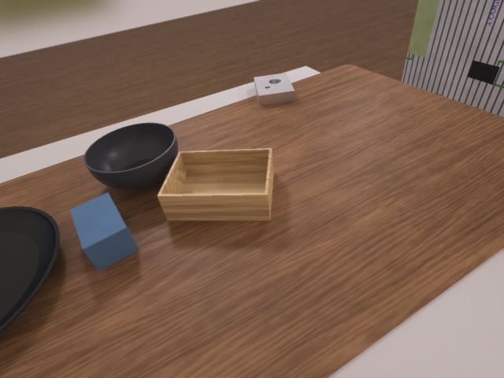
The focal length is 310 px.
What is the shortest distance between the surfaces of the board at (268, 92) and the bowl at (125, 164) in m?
0.145 m.
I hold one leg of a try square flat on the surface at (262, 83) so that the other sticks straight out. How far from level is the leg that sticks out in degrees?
89 degrees.
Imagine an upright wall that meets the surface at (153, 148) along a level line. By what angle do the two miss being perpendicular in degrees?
47 degrees.
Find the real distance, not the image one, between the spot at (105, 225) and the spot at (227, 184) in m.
0.114 m.
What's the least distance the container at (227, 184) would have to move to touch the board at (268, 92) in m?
0.153 m.
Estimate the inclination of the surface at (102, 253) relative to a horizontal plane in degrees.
90 degrees.
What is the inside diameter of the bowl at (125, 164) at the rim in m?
0.088 m.
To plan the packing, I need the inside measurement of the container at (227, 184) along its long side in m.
0.088 m.
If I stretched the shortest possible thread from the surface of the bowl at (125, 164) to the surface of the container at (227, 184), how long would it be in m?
0.005 m.
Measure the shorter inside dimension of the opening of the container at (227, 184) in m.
0.061 m.
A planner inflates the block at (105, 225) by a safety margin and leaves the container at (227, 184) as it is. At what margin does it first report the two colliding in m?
0.032 m.
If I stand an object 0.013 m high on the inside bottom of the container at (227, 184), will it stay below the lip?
Yes.
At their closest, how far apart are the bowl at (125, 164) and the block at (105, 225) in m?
0.015 m.
